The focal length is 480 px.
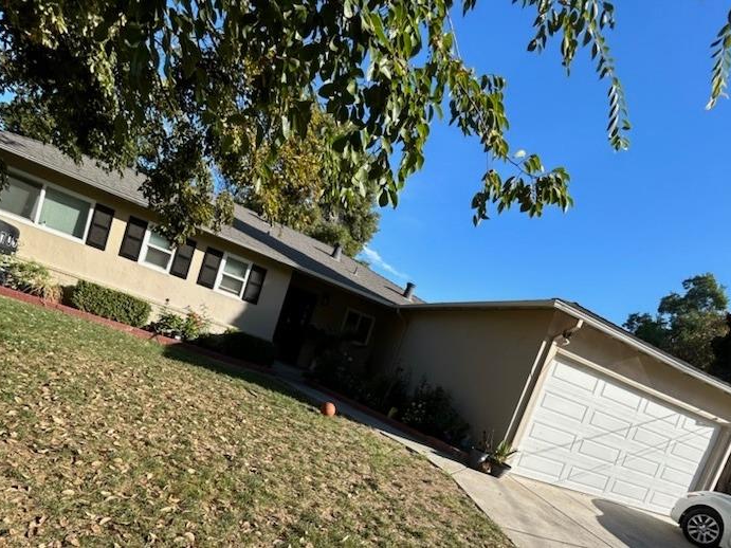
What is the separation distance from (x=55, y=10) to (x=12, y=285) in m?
10.0

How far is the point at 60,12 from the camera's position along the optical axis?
3802mm

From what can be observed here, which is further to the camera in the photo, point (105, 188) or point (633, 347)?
point (105, 188)

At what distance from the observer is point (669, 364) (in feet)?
31.7

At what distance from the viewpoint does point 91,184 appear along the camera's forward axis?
1234 centimetres

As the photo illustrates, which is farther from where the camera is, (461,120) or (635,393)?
(635,393)

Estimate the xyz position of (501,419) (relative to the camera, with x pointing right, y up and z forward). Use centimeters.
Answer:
(265, -282, 938)

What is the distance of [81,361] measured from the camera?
7.67 meters

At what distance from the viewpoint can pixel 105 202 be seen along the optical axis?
43.2 feet

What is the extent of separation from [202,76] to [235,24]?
31 cm

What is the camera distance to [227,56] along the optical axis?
2.14 metres

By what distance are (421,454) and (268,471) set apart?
148 inches

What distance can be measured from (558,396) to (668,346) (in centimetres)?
2216

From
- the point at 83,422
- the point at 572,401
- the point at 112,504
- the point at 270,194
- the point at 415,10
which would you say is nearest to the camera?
the point at 415,10

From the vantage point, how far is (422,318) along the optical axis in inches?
590

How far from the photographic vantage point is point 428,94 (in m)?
2.29

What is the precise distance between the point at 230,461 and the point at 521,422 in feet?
18.9

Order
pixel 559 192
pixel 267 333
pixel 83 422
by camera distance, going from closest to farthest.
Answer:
pixel 559 192 < pixel 83 422 < pixel 267 333

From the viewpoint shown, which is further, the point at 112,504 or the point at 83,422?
the point at 83,422

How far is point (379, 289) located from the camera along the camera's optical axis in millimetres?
18155

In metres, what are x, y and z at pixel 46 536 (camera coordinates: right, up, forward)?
(-2.22, -1.82, 3.36)

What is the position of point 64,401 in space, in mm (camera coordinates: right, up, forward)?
(-3576, -1512, 5754)

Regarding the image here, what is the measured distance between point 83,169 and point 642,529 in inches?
594
